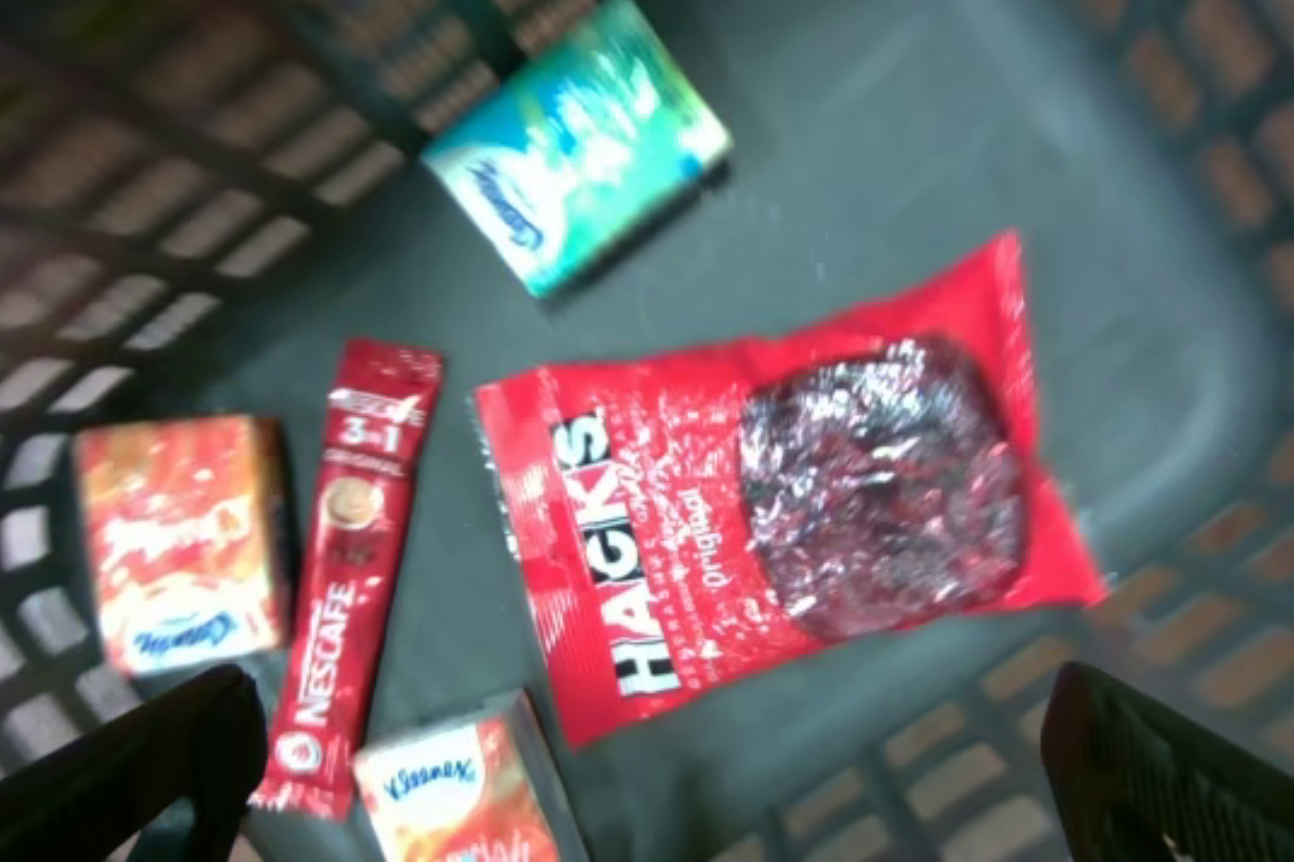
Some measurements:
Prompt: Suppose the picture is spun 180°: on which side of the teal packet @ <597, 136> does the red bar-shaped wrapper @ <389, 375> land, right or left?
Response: right

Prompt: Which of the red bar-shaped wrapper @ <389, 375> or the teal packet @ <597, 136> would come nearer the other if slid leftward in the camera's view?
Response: the teal packet

